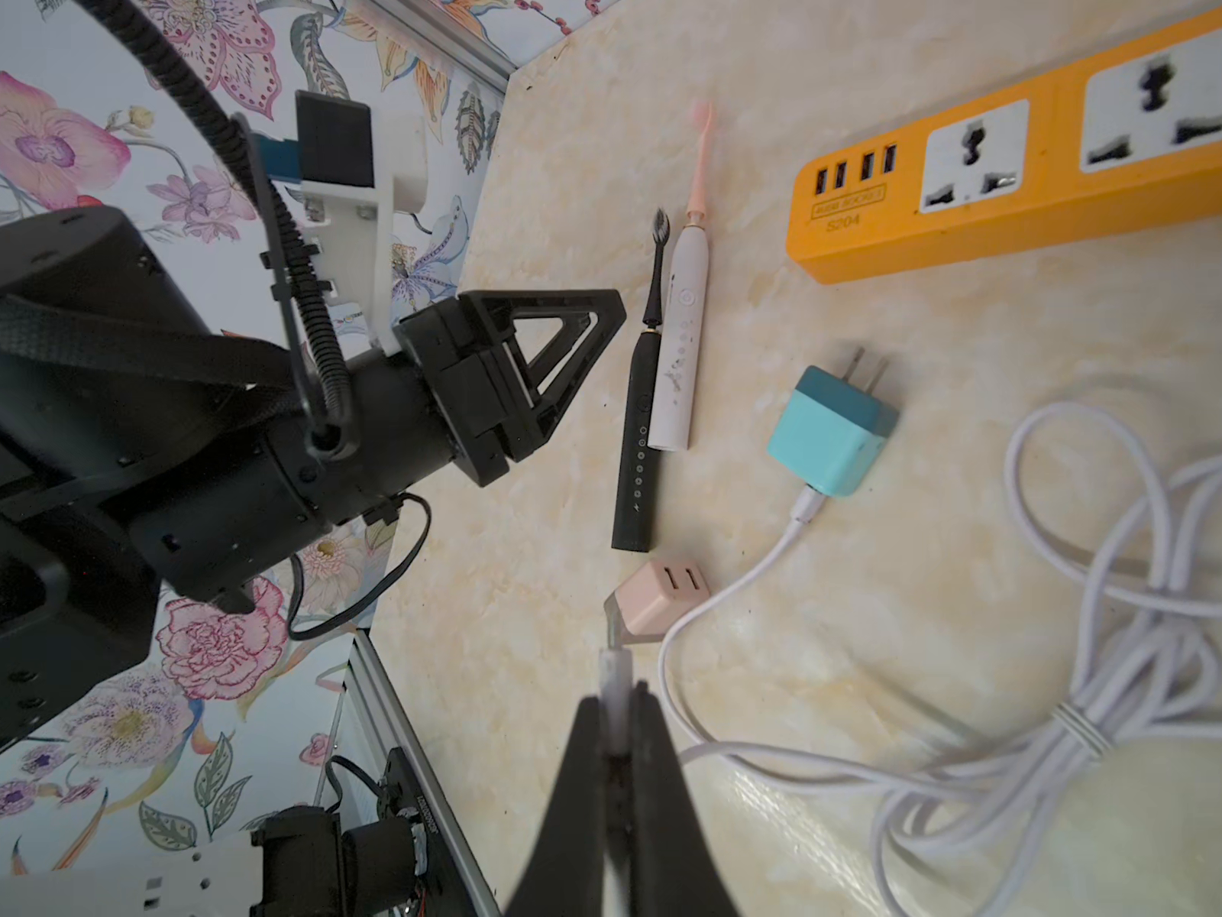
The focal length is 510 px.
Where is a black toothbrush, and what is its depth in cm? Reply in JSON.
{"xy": [641, 460], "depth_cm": 32.1}
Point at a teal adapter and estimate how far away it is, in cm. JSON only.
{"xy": [834, 428], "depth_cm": 22.1}
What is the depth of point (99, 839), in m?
0.596
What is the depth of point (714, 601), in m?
0.276
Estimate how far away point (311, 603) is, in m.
0.684
